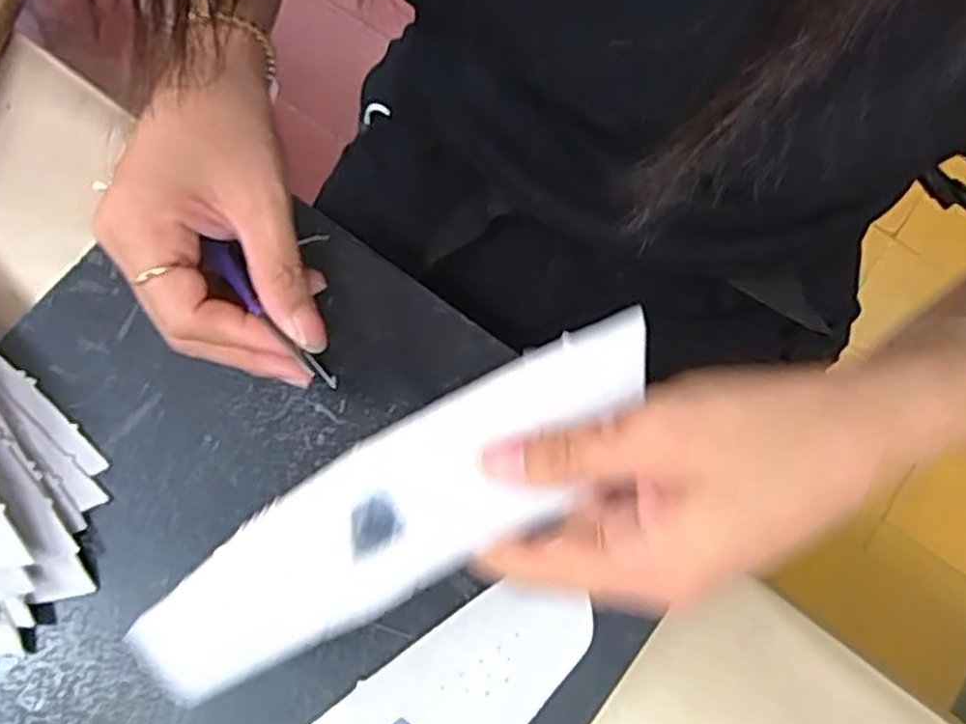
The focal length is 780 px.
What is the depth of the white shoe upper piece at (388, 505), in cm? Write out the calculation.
Edges: (133, 656), (643, 378)
Real size ≈ 18.6 cm
Apparent size = sqrt((643 - 133)^2 + (656 - 378)^2) = 581 px
Depth = focal length * real size / apparent size = 780 * 18.6 / 581 = 25.0 cm
